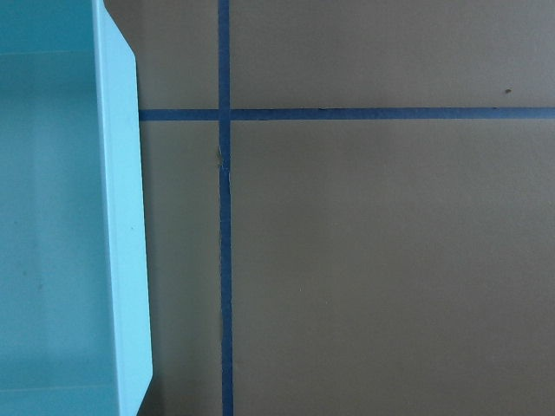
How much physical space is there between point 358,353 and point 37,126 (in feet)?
1.176

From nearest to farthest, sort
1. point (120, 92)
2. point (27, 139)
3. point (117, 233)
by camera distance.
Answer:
point (117, 233) → point (120, 92) → point (27, 139)

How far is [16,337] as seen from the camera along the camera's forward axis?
0.363m

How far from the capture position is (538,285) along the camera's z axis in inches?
14.90

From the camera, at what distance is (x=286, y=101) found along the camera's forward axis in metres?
0.366

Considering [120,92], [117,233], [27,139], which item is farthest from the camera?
[27,139]

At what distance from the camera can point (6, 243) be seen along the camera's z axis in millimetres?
360

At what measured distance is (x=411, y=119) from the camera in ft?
1.213

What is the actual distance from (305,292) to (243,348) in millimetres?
78

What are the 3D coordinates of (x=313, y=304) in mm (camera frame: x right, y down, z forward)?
(32, 91, 373)

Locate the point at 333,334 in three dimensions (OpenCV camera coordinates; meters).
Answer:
(0.051, 0.120, 0.375)

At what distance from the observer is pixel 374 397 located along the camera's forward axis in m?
0.378

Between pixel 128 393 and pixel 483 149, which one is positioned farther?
pixel 483 149

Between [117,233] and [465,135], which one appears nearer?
[117,233]

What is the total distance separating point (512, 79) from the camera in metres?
0.371

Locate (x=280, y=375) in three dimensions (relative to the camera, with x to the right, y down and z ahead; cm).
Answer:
(0.2, 15.8, 37.5)

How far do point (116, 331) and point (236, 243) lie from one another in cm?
13.3

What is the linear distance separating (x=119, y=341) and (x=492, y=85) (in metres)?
0.381

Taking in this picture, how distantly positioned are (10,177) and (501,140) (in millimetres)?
449

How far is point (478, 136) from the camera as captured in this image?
1.221ft

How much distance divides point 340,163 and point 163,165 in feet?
0.531

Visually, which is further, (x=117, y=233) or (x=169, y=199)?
(x=169, y=199)

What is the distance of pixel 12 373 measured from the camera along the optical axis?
1.195 feet
